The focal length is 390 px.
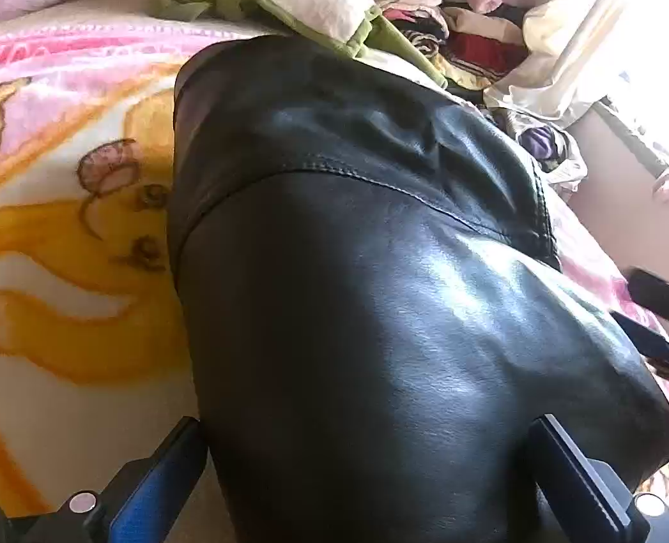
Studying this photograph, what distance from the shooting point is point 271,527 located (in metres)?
0.08

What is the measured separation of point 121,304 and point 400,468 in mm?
152

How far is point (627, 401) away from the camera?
4.71 inches

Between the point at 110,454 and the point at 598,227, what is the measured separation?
1.81 meters

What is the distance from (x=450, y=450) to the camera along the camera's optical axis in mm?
88

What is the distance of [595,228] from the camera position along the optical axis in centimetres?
143.8

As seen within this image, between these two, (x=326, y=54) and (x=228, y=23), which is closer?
(x=326, y=54)

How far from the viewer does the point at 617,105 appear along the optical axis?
1437 millimetres

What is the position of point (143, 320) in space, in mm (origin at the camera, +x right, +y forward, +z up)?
(-91, 170, -21)

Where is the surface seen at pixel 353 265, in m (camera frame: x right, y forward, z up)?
(0.005, 0.108, 0.002)

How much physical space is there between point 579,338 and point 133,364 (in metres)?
0.19

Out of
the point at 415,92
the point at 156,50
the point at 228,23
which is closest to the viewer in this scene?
the point at 415,92

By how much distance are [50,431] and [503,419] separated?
0.17 metres

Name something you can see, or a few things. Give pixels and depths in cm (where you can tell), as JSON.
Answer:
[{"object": "curtain", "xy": [619, 2]}, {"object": "black leather garment", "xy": [377, 304], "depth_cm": 10.3}, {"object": "pink cartoon blanket", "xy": [13, 214]}]

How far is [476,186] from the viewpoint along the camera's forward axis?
16.8 cm

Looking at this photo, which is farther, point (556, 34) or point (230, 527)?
point (556, 34)

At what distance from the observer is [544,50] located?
1.43m

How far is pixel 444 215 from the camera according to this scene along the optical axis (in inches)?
5.61
